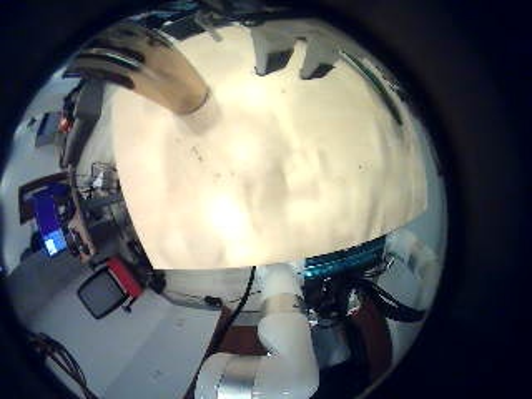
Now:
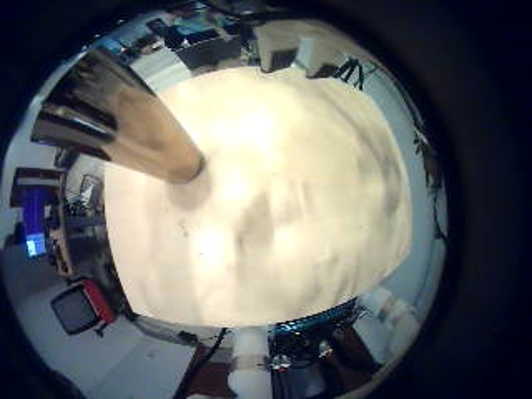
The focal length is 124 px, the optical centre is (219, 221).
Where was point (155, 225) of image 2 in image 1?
[169, 160]
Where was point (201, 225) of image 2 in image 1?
[216, 146]
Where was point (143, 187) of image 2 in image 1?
[154, 129]
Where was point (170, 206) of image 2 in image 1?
[182, 137]
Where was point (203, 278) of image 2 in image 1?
[223, 204]
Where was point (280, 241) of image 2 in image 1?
[300, 152]
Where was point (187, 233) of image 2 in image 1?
[201, 158]
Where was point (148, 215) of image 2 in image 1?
[161, 153]
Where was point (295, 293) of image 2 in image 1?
[324, 215]
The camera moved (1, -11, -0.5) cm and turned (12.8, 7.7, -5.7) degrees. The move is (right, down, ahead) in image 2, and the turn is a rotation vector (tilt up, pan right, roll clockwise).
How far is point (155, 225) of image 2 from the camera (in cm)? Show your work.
Same point in image 1: (169, 160)
Lens distortion: too large to triangulate
Estimated depth ≈ 28.6 cm
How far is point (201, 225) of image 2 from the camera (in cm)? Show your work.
Same point in image 1: (216, 146)
Lens distortion: too large to triangulate
Estimated depth ≈ 26.3 cm
